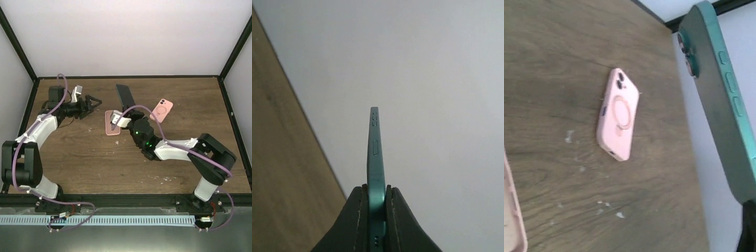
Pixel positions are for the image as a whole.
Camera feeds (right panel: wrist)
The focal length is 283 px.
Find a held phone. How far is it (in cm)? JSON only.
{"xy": [726, 113], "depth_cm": 16.9}
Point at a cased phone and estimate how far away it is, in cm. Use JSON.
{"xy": [619, 113], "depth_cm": 45.8}
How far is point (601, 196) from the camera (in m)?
0.403
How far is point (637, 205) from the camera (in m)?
0.486
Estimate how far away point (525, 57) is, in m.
0.325
